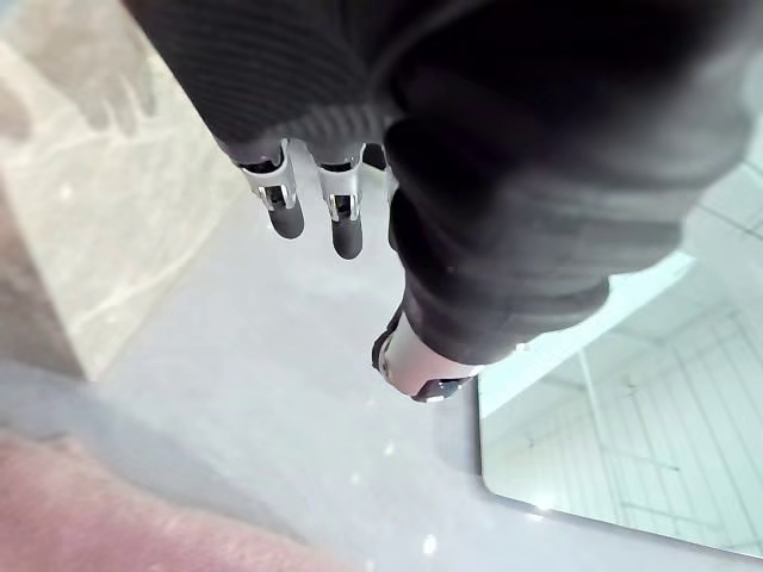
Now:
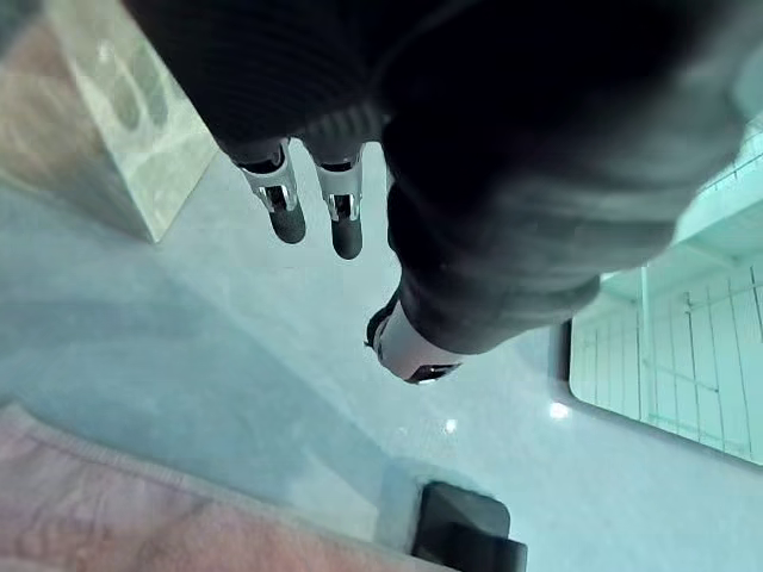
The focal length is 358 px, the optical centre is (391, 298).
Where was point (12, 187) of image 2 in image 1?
out of view
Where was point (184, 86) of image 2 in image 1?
on the gripper
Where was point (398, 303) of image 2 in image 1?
on the gripper
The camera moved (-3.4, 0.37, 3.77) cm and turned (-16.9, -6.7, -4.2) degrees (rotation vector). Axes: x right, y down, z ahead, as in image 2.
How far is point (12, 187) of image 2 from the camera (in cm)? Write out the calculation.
Same point in image 1: out of view, so can't triangulate
Estimated depth ≈ 19.5 cm
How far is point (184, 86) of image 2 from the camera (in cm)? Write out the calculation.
Same point in image 1: it moves with the camera, so can't triangulate
Estimated depth ≈ 7.2 cm
